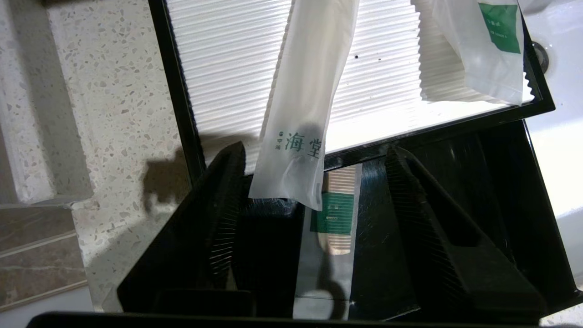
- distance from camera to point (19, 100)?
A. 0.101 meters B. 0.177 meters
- B
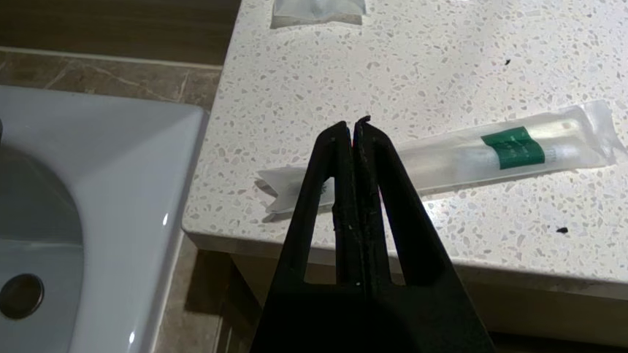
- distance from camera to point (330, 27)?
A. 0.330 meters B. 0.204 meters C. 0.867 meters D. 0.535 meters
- A
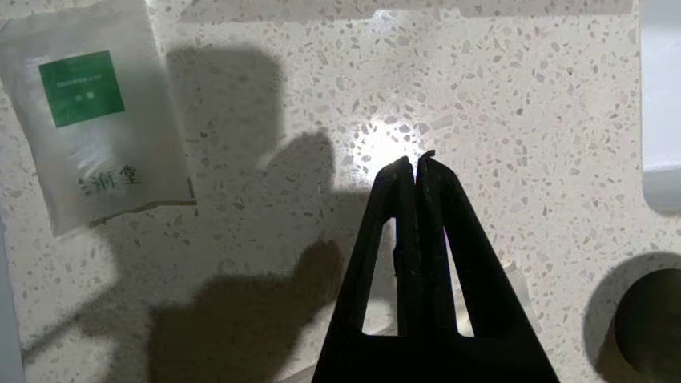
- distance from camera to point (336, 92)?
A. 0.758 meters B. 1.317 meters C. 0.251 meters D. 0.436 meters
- C
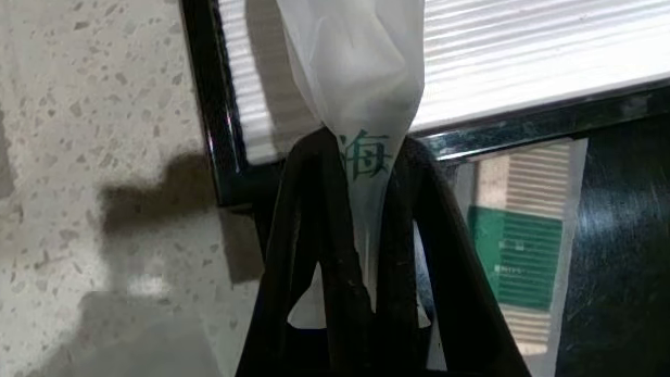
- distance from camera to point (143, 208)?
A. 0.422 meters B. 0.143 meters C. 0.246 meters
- C
